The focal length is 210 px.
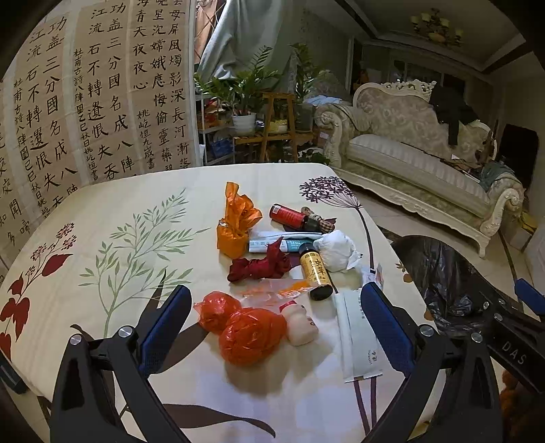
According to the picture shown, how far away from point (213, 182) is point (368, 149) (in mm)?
1364

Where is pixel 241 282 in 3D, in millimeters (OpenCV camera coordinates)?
(-36, 58, 219)

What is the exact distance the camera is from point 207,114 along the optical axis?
1287mm

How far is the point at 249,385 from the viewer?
0.438 feet

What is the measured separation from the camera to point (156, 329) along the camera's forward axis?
0.227 feet

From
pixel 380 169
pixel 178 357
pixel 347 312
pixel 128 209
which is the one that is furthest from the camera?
pixel 380 169

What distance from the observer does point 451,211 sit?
115.2 cm

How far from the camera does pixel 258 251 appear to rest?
0.803 ft

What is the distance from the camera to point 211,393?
0.124 metres

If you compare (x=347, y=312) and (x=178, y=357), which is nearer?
(x=178, y=357)

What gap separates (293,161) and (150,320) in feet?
4.739

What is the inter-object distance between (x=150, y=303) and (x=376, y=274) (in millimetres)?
248

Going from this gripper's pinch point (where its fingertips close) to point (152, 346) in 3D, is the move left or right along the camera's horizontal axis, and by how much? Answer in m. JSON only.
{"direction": "left", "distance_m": 0.048}

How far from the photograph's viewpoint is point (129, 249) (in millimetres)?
246

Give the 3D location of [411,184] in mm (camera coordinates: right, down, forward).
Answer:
(1024, -333, 1295)

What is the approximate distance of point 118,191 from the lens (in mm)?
387

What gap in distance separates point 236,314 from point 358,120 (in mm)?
1880

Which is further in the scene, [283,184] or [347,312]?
[283,184]

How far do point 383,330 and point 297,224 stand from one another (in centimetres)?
20.8

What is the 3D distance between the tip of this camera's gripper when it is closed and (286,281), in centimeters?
3.6

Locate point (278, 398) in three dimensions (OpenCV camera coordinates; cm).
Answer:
(0.3, 13.4, 12.6)

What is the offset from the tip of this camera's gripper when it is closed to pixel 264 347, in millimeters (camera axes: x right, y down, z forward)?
(-8, 53, 7)

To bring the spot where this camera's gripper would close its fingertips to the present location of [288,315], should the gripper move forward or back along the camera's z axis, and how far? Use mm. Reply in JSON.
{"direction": "forward", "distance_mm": 37}

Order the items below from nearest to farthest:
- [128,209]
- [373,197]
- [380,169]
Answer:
[128,209]
[380,169]
[373,197]

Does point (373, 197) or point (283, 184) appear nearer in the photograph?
point (283, 184)

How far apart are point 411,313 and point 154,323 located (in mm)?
235

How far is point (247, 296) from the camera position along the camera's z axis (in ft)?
0.641
